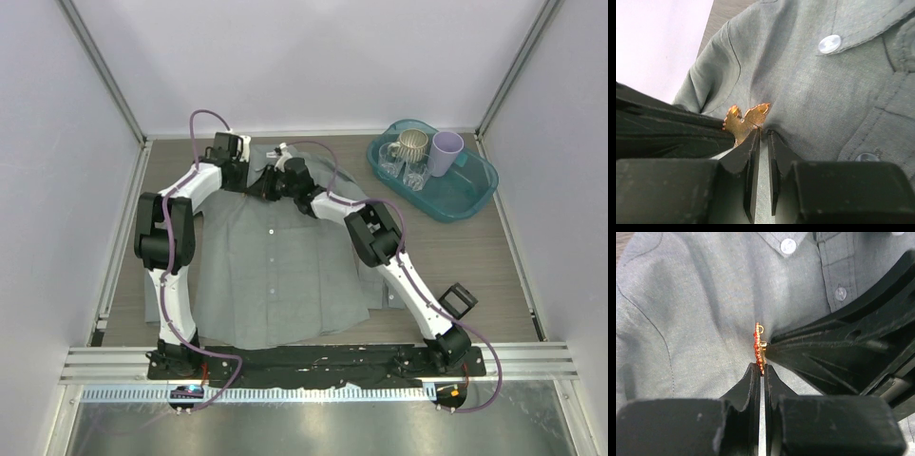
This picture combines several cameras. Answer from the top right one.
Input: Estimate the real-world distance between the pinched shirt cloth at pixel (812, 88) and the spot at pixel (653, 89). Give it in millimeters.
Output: Straight line: 482 mm.
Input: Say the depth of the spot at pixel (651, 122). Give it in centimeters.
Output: Estimated at 10.5 cm.
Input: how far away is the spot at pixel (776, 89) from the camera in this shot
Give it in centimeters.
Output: The spot at pixel (776, 89) sits about 14.8 cm away.
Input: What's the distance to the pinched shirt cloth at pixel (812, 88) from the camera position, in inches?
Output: 4.6 in from the camera.
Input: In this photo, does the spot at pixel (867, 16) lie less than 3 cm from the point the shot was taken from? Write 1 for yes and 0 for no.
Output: 0
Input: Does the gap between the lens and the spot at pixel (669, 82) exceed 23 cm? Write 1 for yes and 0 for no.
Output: 1
